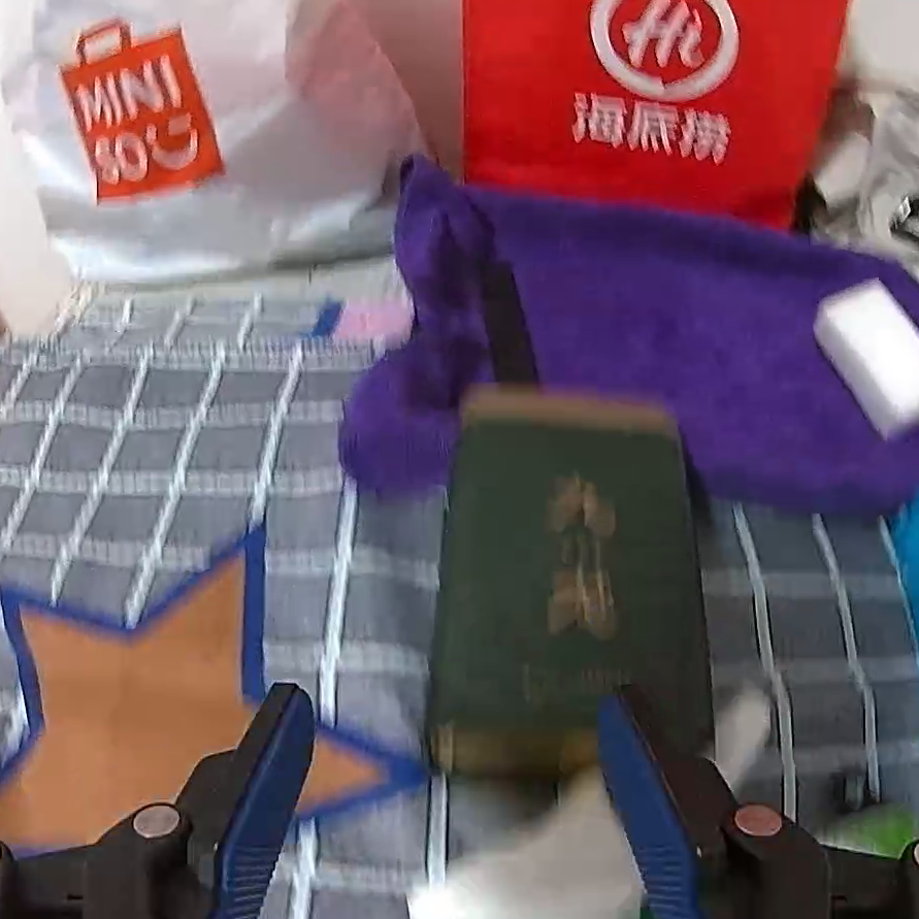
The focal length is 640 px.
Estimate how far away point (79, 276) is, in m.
0.348
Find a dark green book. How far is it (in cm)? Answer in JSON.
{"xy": [570, 585], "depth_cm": 17.4}
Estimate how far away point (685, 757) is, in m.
0.089
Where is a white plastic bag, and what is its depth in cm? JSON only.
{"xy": [168, 59], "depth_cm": 20.9}
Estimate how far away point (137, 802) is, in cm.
19.0
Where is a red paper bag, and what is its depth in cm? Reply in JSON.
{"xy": [653, 28], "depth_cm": 25.6}
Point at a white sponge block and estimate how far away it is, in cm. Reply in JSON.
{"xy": [875, 358], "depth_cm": 28.1}
